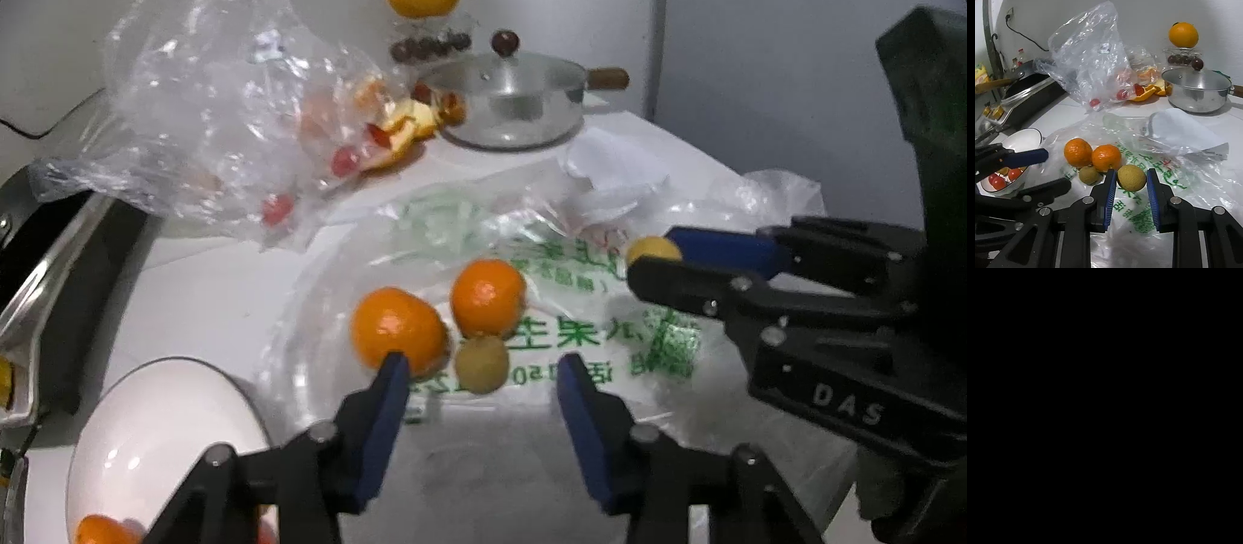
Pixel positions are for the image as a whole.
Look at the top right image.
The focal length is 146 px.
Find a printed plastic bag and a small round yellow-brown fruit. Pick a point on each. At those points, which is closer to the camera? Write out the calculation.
Printed plastic bag: at (1180, 169), depth ≈ 17.0 cm
Small round yellow-brown fruit: at (1132, 177), depth ≈ 11.2 cm
Depths: 11.2 < 17.0
Closer to the camera: small round yellow-brown fruit
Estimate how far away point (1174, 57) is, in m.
0.411
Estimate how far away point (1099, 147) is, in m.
0.192
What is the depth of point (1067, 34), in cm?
26.6
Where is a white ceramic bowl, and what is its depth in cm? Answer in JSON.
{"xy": [1024, 138], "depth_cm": 27.1}
